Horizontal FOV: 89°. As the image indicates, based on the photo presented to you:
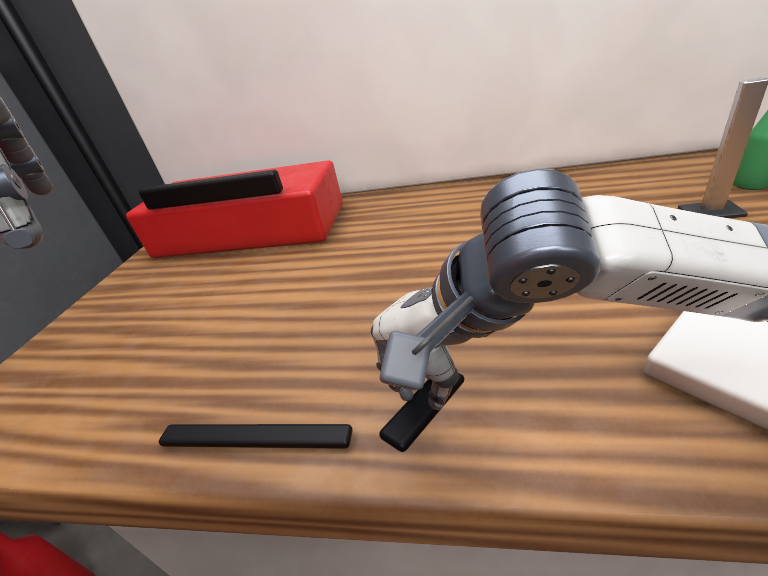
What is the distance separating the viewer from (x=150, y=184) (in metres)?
1.928

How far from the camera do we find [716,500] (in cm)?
36.0

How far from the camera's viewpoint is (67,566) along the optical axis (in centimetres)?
121.2

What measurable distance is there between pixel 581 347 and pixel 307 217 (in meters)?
0.611

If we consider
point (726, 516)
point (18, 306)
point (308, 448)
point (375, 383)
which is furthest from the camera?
point (18, 306)

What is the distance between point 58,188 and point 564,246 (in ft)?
6.502

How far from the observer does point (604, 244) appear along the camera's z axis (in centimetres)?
21.1

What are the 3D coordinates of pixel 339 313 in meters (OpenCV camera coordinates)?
(-0.078, 0.045, 0.688)

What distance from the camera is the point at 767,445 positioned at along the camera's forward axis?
0.391 m

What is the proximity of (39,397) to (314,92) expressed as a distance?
0.857 metres

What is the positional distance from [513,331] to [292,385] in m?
0.334

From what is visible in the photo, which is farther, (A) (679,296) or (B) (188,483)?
(B) (188,483)

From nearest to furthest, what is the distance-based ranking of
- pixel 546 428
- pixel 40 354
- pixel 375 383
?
pixel 546 428, pixel 375 383, pixel 40 354

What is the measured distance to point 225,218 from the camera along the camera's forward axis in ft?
2.980

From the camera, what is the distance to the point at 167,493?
0.462 metres

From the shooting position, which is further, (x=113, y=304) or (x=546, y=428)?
(x=113, y=304)

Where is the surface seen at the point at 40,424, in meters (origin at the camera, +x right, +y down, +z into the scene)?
(-0.517, 0.206, 0.589)

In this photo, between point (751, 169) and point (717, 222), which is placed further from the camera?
point (751, 169)

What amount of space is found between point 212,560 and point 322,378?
57.9 centimetres

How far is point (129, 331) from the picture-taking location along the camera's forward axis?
75.5 centimetres

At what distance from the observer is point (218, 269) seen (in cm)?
90.3

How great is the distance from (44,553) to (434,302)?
155.1 centimetres

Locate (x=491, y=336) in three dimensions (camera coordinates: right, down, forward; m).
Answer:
(0.159, 0.072, 0.579)
